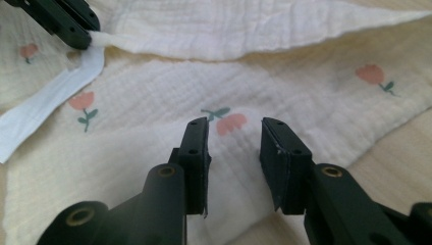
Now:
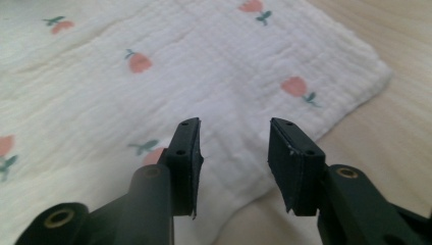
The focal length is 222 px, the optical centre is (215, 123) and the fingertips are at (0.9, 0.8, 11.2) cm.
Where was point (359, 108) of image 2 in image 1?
out of view
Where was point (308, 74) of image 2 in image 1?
[387, 64]
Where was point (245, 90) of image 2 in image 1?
[317, 72]
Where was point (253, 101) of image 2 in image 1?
[326, 83]
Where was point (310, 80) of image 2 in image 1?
[389, 70]
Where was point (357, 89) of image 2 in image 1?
out of view
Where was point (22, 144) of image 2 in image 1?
[102, 100]
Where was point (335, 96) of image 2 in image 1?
[418, 87]
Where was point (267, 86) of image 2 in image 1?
[341, 70]
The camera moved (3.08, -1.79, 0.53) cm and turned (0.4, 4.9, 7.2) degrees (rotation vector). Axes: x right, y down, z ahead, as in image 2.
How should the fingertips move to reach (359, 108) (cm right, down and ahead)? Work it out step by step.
Same point in image 1: out of view, so can't triangulate
Depth by eye ≈ 12.9 cm
Right of the camera ≈ 8.5 cm
Down from the camera ≈ -0.8 cm
From the fingertips = (right, down, depth) − fingertips = (8.5, -0.8, 12.9) − (0.9, 0.8, 11.2) = (7.6, -1.6, 1.7) cm
Would the fingertips close on that exact spot? no
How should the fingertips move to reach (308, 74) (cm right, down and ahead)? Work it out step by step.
Same point in image 1: (387, 64)
Lens distortion: small
Without the rotation = (387, 64) rotated by (-0.4, -4.9, -7.2) degrees = (350, 50)
Parallax in x = 350 − 308 = 42 px
Pixels from centre = 350 − 215 = 135 px
Depth = (focal length × move right − pixels from centre × move ahead) / parallax = (222 × 3.08 − 135 × 0.53) / 42 = (683.76 − 71.55) / 42 = 612.21 / 42 = 14.6 cm
Right of the camera = (x − centre x) × depth / focal length = (308 − 215) × 14.6 / 222 = 6.1 cm
Down from the camera = (y − centre y) × depth / focal length = (74 − 123) × 14.6 / 222 = -3.2 cm
From the fingertips = (right, down, depth) − fingertips = (6.1, -3.2, 14.6) − (0.9, 0.8, 11.2) = (5.2, -4.0, 3.4) cm
Would the fingertips close on that exact spot? no
